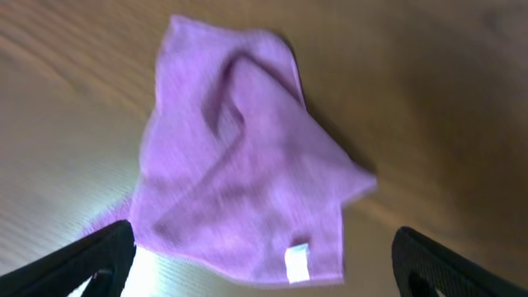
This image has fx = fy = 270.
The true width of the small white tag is 0.022 meters.
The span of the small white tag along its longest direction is 0.035 meters.
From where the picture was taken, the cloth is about 0.262 meters away.
